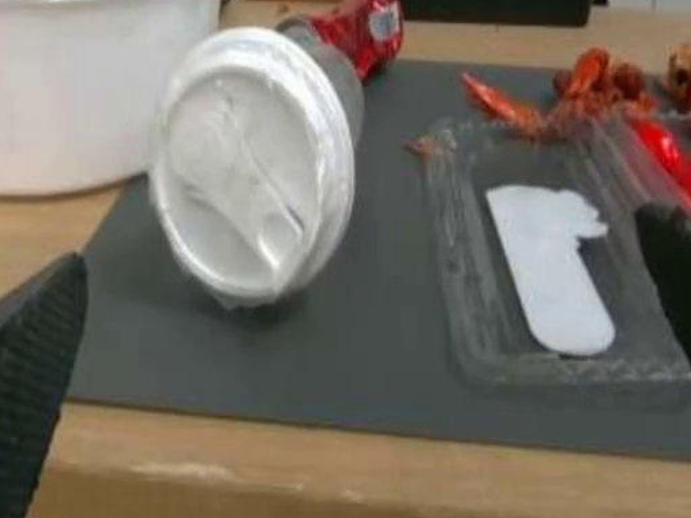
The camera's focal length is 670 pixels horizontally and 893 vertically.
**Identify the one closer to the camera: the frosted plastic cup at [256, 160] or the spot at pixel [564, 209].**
The frosted plastic cup at [256, 160] is the nearer one.

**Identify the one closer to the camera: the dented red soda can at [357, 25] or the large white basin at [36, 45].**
The large white basin is the nearer one.

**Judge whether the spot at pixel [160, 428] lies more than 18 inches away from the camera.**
No.

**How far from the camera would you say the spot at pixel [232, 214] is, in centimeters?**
The spot at pixel [232, 214] sits about 26.5 centimeters away.

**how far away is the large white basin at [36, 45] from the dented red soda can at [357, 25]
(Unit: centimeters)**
They're about 24.9 centimeters apart.

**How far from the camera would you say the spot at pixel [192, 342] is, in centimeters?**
I'd estimate 27.8 centimeters.

